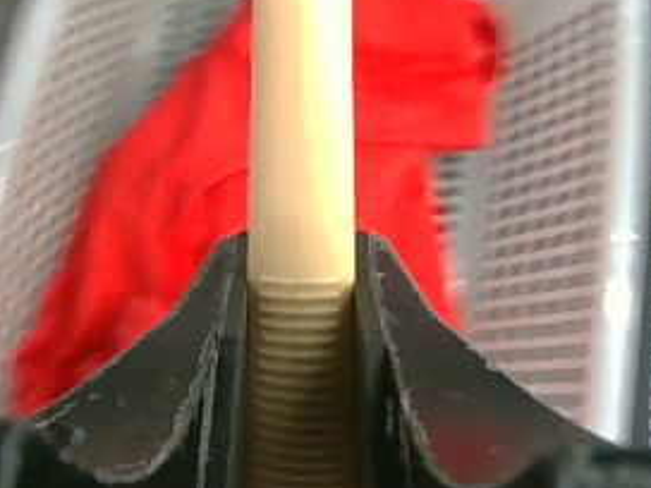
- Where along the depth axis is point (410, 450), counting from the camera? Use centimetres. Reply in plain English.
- The z-distance from the camera to point (410, 450) is 7 cm.
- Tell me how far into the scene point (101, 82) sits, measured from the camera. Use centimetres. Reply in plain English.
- Point (101, 82) appears at a camera distance of 44 cm.
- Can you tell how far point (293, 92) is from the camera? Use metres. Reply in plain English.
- Point (293, 92) is at a depth of 0.12 m.
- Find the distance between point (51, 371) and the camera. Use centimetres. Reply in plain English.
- The range from the camera to point (51, 371) is 38 cm.
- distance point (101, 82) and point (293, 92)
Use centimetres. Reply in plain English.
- Point (293, 92) lies at a distance from point (101, 82) of about 34 cm.
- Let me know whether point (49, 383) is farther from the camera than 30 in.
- No
